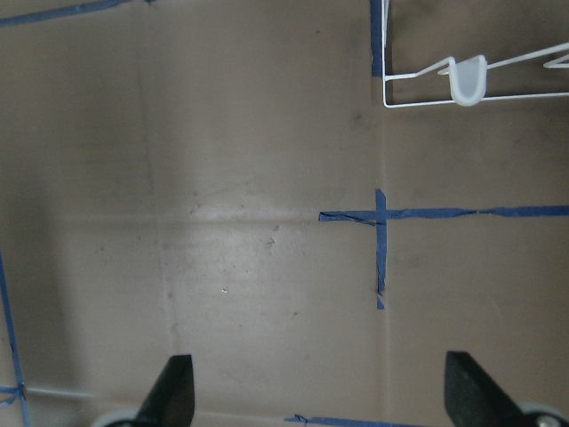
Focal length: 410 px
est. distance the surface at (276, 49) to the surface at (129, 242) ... 274 millimeters
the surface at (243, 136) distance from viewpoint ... 436 millimeters
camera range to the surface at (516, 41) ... 367 millimeters
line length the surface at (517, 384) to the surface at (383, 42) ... 366 millimeters
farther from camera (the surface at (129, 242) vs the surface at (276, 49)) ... The surface at (129, 242)
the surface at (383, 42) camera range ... 387 millimeters
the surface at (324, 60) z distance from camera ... 406 millimeters
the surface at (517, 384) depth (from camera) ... 419 millimeters
